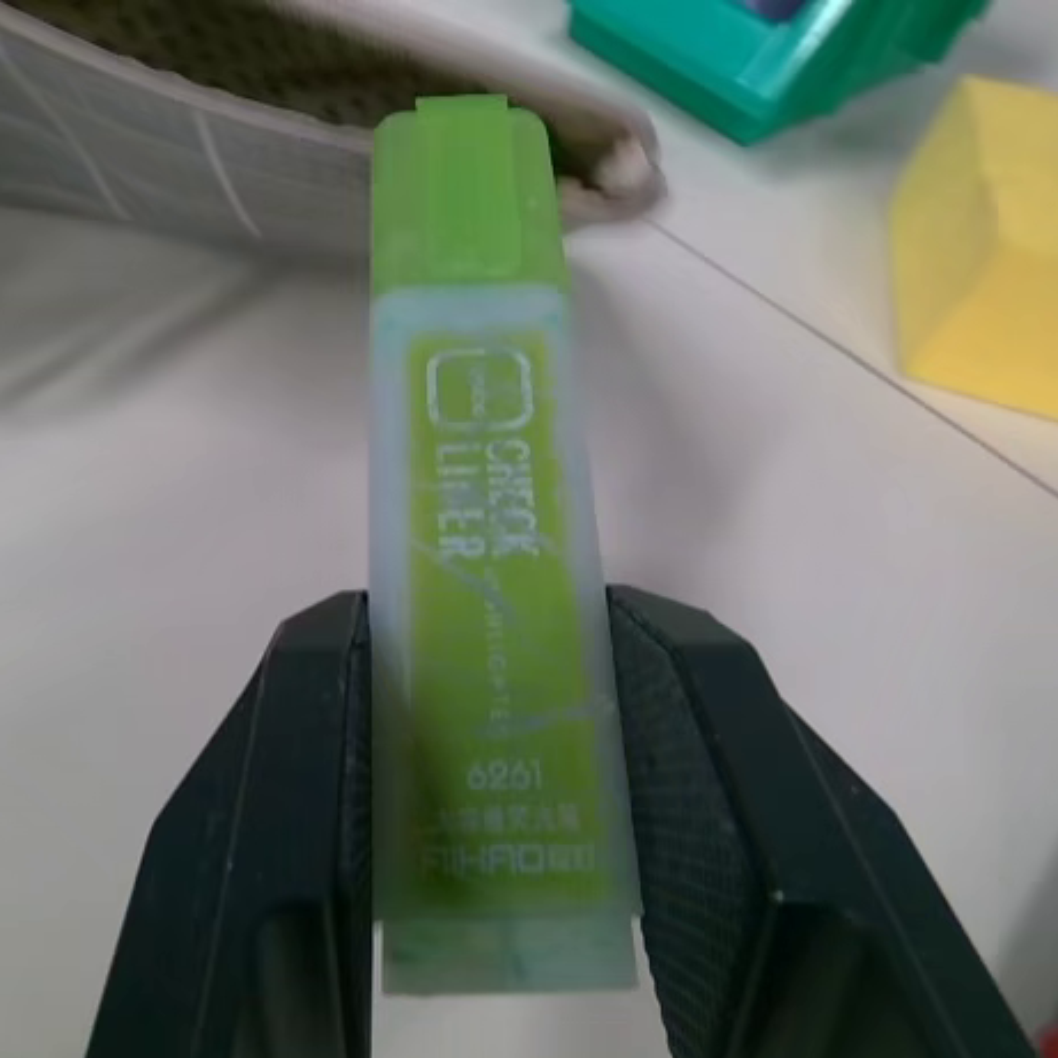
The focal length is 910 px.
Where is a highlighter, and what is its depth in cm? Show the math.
Pixel: (489, 597)
Edges: (371, 547), (598, 542)
Apparent size = √((598 - 371)² + (547 - 542)²) = 227 px
Real size ≈ 2.2 cm
Distance = focal length × real size / apparent size = 910 × 2.2 / 227 = 8.8 cm
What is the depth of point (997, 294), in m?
0.252
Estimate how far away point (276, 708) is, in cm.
7.0
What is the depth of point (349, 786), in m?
0.066
